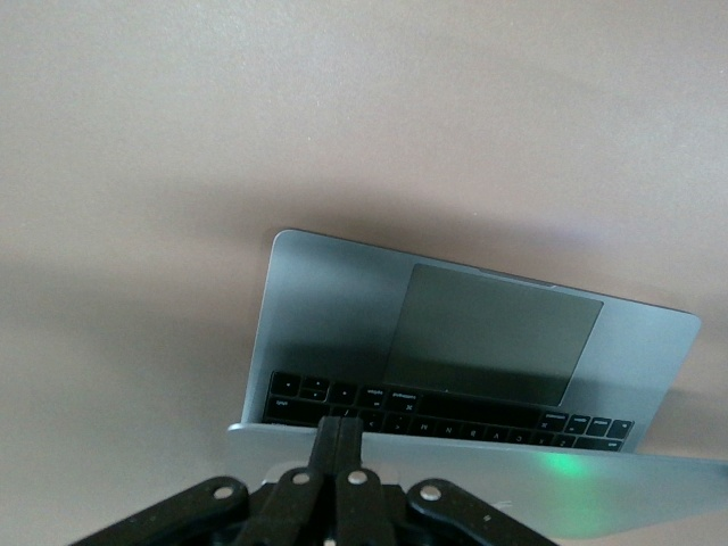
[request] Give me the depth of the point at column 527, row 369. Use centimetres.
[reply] The depth is 30.2 centimetres.
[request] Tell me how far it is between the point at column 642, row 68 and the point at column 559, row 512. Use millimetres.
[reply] Close to 252 millimetres.
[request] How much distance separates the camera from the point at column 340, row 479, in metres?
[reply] 0.116 metres, roughly.
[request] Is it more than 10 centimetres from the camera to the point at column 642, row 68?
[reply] yes
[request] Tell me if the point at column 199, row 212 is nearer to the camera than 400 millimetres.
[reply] yes
